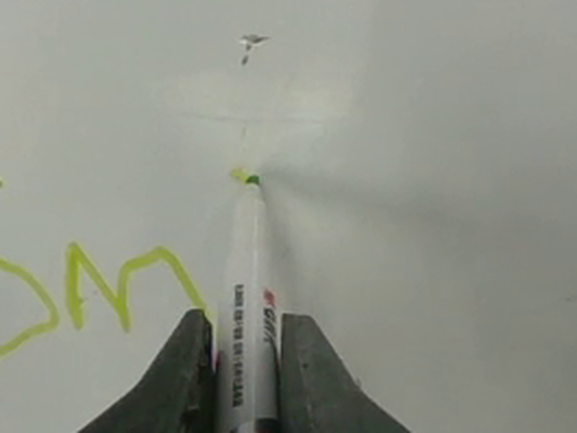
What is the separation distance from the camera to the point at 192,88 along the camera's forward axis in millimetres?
204

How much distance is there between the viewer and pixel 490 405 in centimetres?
21.9

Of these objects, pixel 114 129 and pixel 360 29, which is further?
pixel 114 129

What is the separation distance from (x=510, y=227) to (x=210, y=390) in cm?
10.0

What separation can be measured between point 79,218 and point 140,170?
2.2 centimetres

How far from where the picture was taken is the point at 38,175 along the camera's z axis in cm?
22.3

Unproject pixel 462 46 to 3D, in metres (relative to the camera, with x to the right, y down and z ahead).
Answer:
(0.034, -0.033, 0.186)

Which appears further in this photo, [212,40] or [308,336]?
[212,40]

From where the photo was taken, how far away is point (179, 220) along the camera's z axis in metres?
0.22

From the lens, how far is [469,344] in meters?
0.21

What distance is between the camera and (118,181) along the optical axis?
0.716 feet

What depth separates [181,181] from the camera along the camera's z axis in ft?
0.70

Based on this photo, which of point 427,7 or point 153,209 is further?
point 153,209

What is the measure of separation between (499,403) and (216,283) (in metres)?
0.07

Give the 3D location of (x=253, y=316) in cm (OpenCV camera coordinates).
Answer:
(-0.5, 1.4, 13.2)

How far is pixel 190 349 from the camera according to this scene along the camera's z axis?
126 millimetres

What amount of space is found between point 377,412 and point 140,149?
12.4 cm
